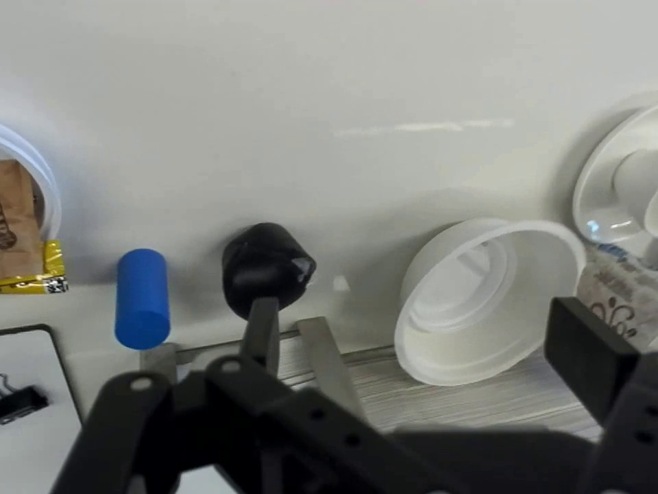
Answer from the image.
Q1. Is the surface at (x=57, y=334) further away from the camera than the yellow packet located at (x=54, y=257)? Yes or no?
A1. yes

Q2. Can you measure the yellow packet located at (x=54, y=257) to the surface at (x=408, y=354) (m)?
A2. 0.239

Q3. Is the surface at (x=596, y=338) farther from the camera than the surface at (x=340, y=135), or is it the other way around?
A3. surface at (x=340, y=135)

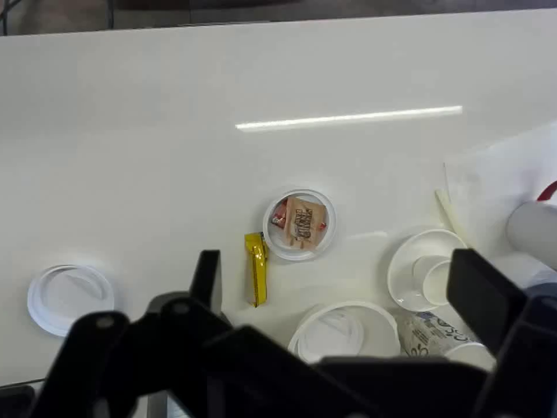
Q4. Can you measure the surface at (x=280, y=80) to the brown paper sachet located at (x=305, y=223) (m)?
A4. 0.168

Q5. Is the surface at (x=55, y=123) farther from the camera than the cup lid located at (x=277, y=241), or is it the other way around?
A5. cup lid located at (x=277, y=241)

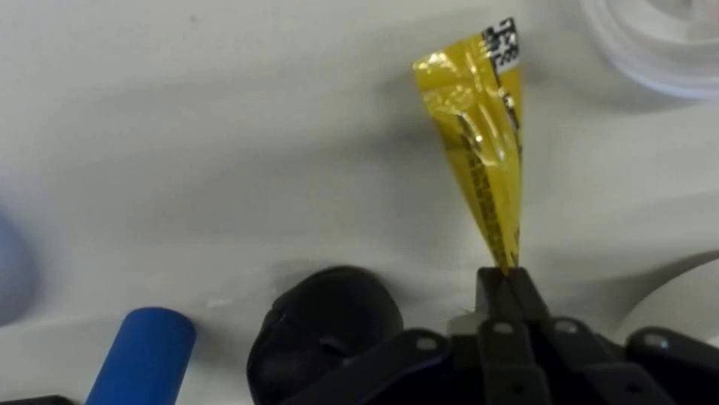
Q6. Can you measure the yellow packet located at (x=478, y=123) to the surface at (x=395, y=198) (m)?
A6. 0.056

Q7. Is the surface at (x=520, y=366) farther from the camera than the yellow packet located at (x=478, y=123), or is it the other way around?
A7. yellow packet located at (x=478, y=123)

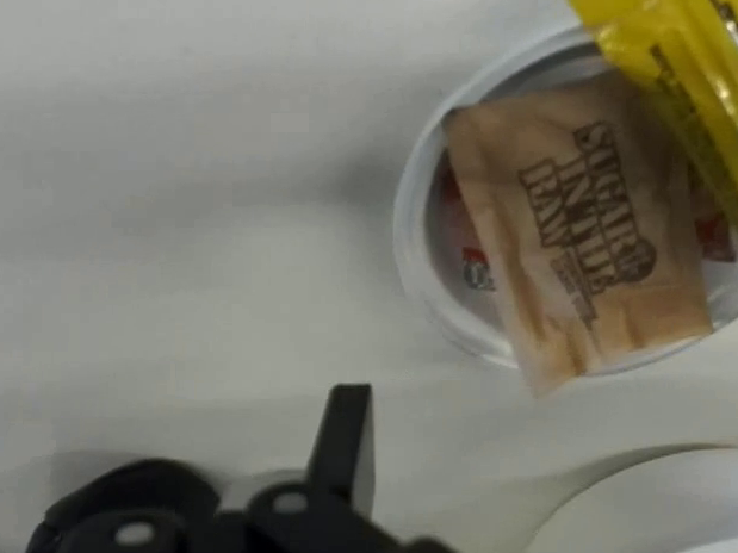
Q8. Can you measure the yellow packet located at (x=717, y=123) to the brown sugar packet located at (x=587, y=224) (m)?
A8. 0.032

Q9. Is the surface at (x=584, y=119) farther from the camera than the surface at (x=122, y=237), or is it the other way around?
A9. surface at (x=122, y=237)

